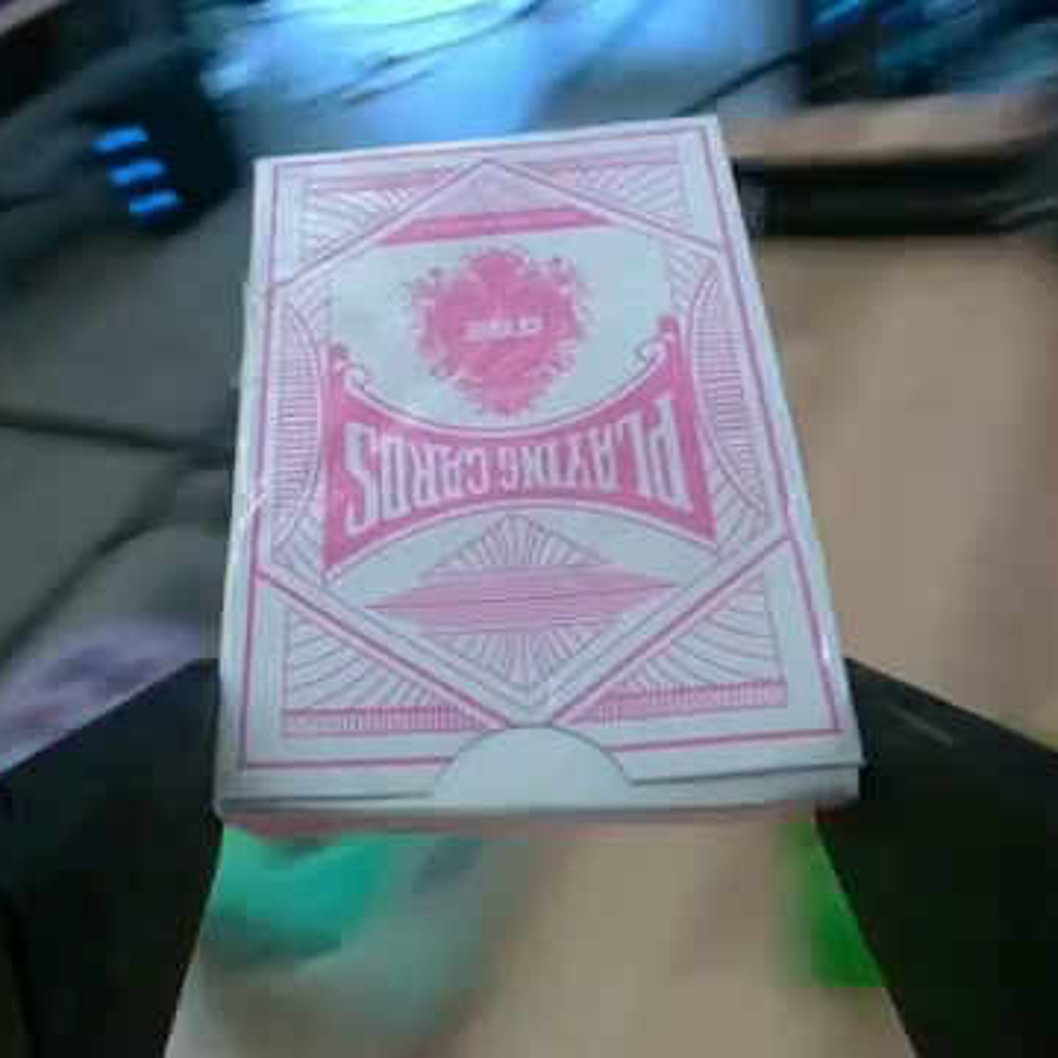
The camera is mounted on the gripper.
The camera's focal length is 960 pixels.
1. How wide does the pack measure (millimetres)? Roughly is fine.
65 mm
